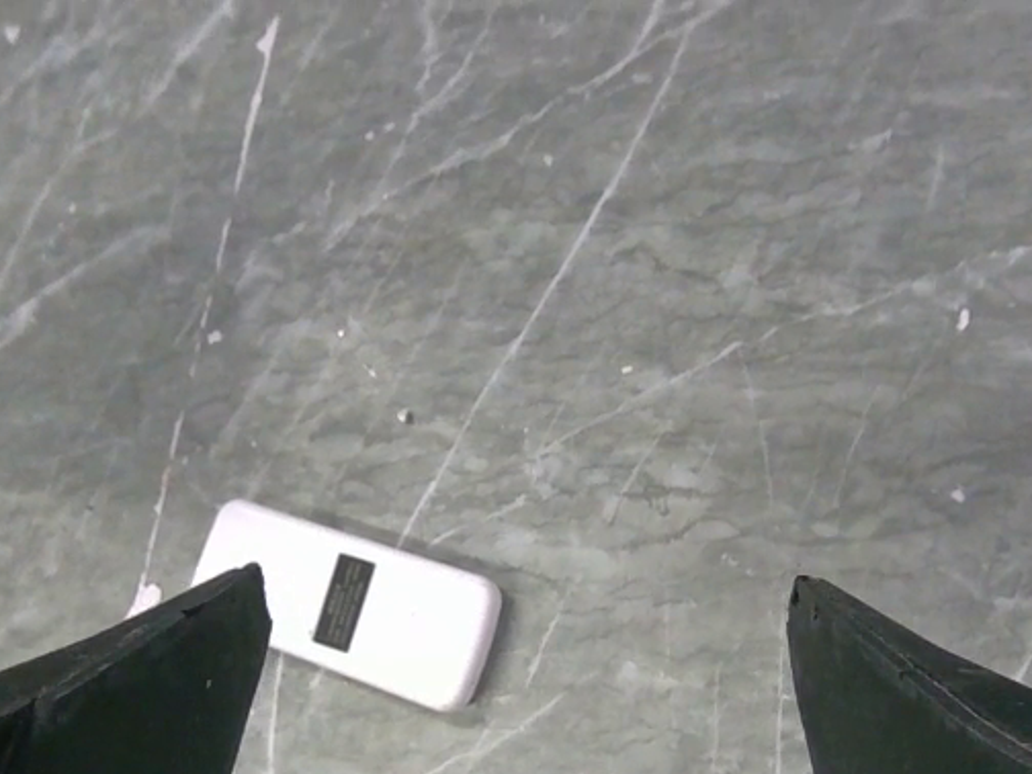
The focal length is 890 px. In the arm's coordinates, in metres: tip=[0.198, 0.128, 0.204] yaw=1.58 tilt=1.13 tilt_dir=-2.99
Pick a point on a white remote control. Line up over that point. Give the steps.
White remote control: pixel (385, 617)
Going straight down, the gripper lands at: (698, 650)
Offset right in the picture ≈ -0.119 m
Offset up in the picture ≈ 0.013 m
Picture right, in the arm's axes = (cos(yaw), sin(yaw)) = (cos(1.58), sin(1.58)) = (-0.009, 1.000)
Picture up, in the arm's axes = (-sin(yaw), cos(yaw)) = (-1.000, -0.009)
Move = offset right · picture right + offset up · picture up = -0.119 · (-0.009, 1.000) + 0.013 · (-1.000, -0.009) = (-0.012, -0.119) m
New position = tip + move = (0.198, 0.128) + (-0.012, -0.119) = (0.186, 0.009) m
Length of the move = √((-0.012)² + (-0.119)²) = 0.120 m
Lined up before moving (within 0.02 m)? 0.120 ≥ 0.02, so no
